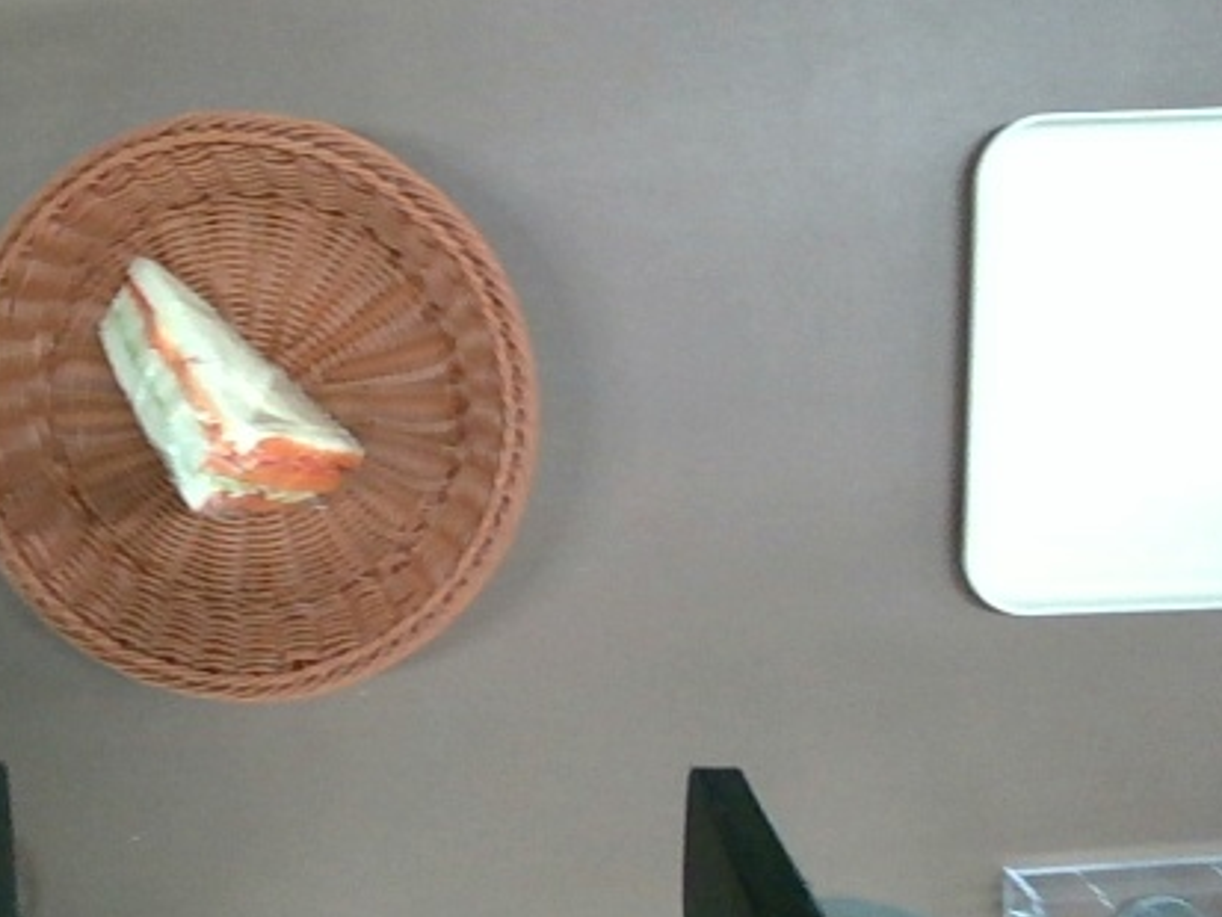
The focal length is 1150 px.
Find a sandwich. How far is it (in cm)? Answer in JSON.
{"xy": [223, 397], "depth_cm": 52.6}
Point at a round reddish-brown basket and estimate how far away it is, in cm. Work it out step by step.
Location: (54, 551)
Edge pixels: (242, 113), (242, 699)
Size in pixels = 699 − 113 = 586 px
True size ≈ 28.9 cm
Depth = focal length × true size ÷ size in pixels = 1150 × 28.9 ÷ 586 = 56.7 cm
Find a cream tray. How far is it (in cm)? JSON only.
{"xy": [1190, 362], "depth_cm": 60.5}
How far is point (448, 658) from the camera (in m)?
0.635
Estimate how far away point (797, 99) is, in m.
0.594
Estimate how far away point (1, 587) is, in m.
0.633
